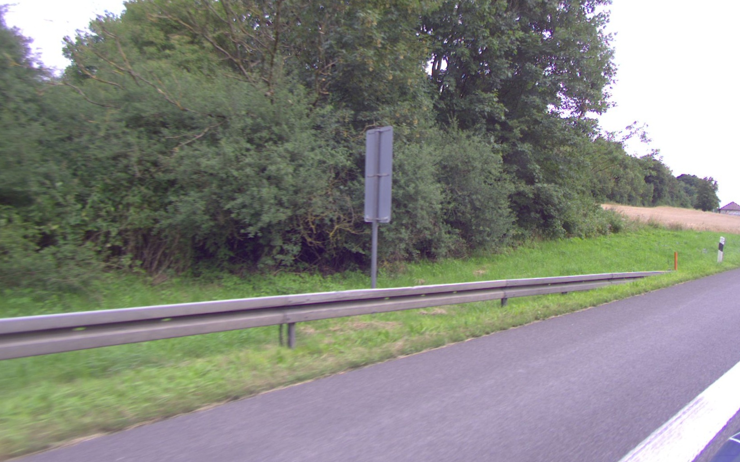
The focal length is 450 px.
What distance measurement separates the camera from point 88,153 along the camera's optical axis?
8.77 m

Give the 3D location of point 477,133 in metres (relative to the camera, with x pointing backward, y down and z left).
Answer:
(-14.98, -3.21, -3.69)

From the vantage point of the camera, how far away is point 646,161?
24330 millimetres

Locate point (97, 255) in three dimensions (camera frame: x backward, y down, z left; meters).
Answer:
(-8.62, 0.44, 5.12)

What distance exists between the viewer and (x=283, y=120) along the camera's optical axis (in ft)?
28.6

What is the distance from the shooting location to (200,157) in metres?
8.33

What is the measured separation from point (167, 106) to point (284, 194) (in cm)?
290

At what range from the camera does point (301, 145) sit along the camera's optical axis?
812cm

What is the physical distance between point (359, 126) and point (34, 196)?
677 centimetres

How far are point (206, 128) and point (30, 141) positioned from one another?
2.94m

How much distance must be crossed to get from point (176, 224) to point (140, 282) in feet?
3.78

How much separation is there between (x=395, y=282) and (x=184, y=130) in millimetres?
5403

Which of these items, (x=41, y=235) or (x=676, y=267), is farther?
(x=676, y=267)

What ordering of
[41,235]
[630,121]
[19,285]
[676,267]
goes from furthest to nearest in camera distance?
1. [630,121]
2. [676,267]
3. [41,235]
4. [19,285]

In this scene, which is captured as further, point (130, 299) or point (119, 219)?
point (119, 219)

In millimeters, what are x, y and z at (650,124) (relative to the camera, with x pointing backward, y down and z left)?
(-25697, -6103, -16655)

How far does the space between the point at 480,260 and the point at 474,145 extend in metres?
3.23

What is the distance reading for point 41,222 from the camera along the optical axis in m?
7.81

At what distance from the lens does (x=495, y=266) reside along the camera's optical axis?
1211cm

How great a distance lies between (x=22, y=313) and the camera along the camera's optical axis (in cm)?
615

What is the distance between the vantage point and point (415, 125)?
12350 millimetres

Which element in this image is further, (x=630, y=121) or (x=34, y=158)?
(x=630, y=121)

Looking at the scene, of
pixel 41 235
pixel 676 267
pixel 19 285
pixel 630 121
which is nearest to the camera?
pixel 19 285
